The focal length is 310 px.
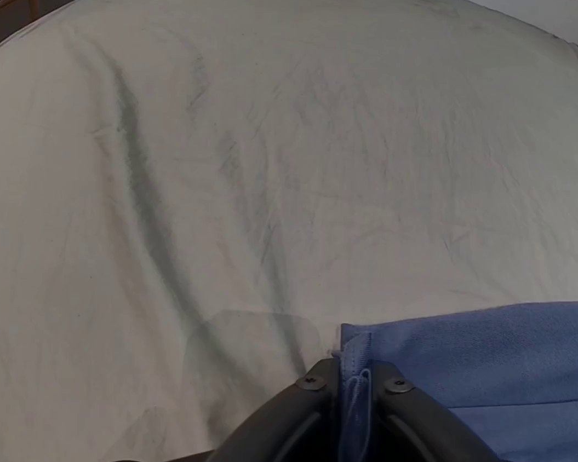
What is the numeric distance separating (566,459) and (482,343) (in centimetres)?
7.4

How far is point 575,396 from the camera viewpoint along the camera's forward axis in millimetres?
89

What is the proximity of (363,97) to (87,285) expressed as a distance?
0.720ft

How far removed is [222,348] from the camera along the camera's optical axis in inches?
4.39

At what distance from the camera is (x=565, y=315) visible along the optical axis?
106mm

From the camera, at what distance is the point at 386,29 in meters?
0.35

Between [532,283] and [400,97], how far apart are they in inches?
6.94

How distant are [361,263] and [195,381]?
8.3cm

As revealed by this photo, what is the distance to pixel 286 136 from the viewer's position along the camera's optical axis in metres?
0.19

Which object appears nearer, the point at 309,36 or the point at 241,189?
the point at 241,189

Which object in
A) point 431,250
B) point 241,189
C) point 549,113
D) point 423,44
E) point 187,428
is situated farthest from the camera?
point 423,44

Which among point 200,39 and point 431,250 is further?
point 200,39

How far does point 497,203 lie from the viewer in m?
0.16

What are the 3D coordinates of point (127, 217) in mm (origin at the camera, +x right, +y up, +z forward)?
(-83, 6, 149)

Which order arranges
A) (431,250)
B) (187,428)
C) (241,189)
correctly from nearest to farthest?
(187,428) → (431,250) → (241,189)

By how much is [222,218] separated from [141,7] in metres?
0.54

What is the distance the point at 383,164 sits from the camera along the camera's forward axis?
174 mm

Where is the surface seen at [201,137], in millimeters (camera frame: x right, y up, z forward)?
(-56, 57, 187)

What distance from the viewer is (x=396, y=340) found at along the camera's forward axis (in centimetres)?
11.1

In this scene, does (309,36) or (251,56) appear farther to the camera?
(309,36)

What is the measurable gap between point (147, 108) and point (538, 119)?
1.175 feet

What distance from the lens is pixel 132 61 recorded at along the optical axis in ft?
0.88

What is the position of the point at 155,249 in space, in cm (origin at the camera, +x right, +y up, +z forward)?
(-6.2, -0.9, 13.8)
